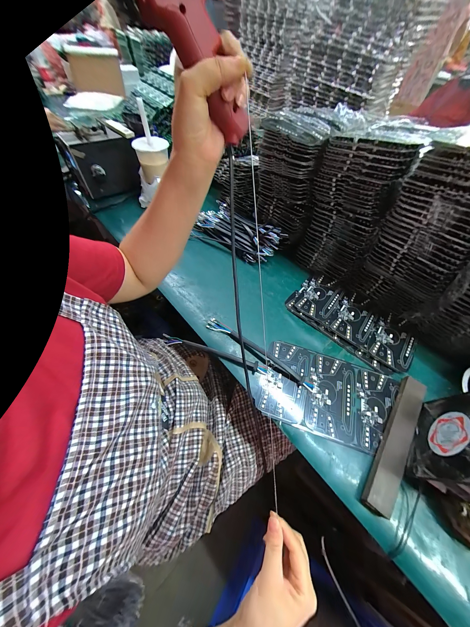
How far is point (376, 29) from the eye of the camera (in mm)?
524

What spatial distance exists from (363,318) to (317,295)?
0.102 m

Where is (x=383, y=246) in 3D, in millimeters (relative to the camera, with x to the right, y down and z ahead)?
(284, -129, 404)

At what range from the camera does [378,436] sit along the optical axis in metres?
0.321

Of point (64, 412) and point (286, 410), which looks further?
point (286, 410)

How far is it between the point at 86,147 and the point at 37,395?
0.608 metres

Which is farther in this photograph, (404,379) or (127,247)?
(404,379)

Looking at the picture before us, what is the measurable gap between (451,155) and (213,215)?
473 mm

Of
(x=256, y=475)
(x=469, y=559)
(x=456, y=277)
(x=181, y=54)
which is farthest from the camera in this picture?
(x=256, y=475)

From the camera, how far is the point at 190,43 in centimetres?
17.5

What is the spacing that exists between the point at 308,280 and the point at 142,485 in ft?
1.509

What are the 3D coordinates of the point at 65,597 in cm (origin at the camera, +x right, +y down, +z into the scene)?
(-11.3, 19.0, 14.1)

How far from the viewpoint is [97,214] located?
0.584 metres

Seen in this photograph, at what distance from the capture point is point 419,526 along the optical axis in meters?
0.266

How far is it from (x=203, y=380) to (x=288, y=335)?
21.1 cm

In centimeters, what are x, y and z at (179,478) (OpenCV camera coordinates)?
(-8.6, 25.6, 32.8)

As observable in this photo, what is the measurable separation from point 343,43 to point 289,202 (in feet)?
1.612

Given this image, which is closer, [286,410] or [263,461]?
[286,410]

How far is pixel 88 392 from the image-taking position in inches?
8.04

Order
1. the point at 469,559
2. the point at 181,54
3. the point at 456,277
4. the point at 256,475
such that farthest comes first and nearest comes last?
1. the point at 256,475
2. the point at 456,277
3. the point at 469,559
4. the point at 181,54

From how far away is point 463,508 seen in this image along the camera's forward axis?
0.255m

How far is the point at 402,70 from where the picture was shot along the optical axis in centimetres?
59.3

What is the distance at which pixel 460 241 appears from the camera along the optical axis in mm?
316
